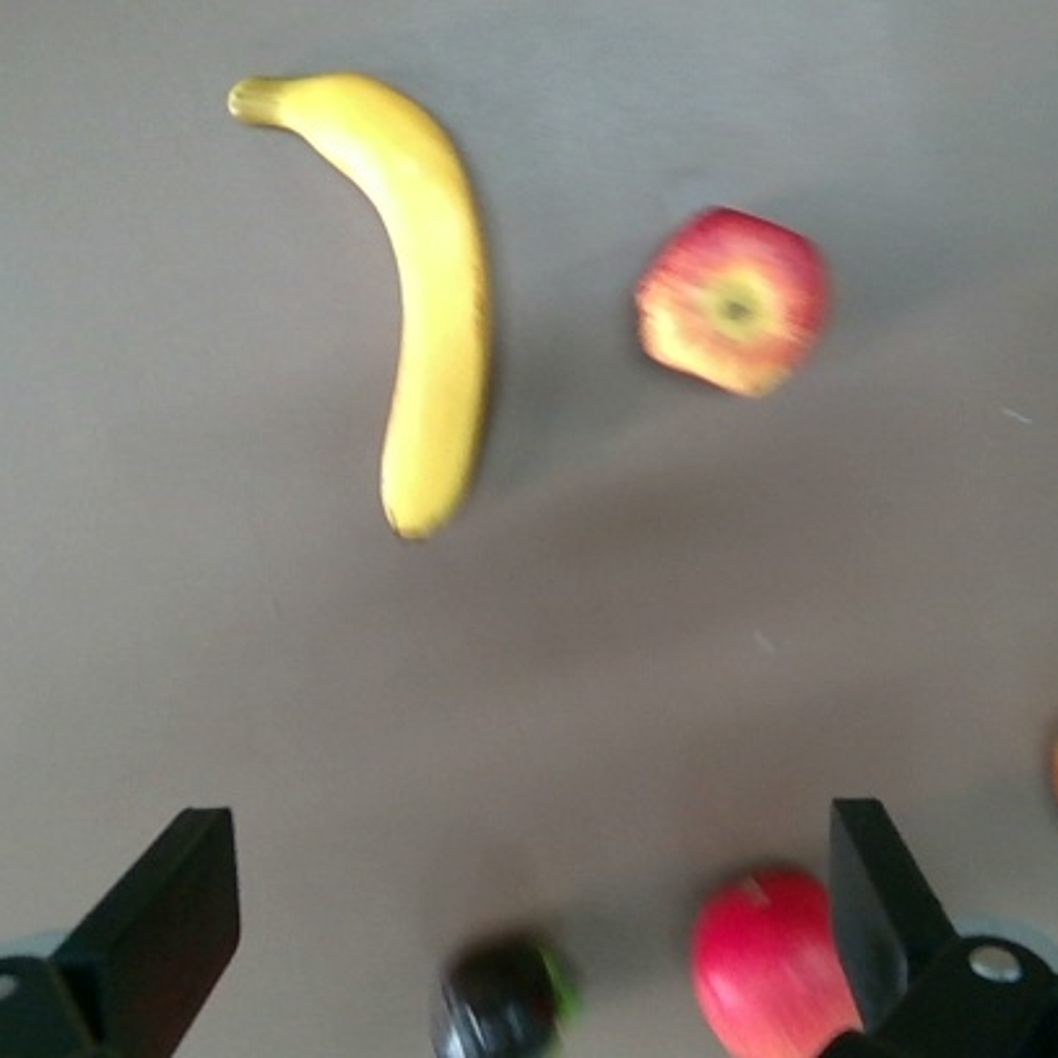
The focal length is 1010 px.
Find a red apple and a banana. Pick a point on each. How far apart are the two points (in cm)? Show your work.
Red apple: at (736, 292), depth ~ 36.1 cm
Banana: at (367, 128), depth ~ 38.0 cm
Offset in the image plane ~ 15.1 cm
Depth offset = 38.0 - 36.1 = 1.9 cm
Distance = sqrt(offset in the image plane**2 + depth offset**2) = sqrt(15.1**2 + 1.9**2) = 15.2 cm
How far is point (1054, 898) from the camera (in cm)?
48.5
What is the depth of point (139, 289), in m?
0.414
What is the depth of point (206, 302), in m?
0.416
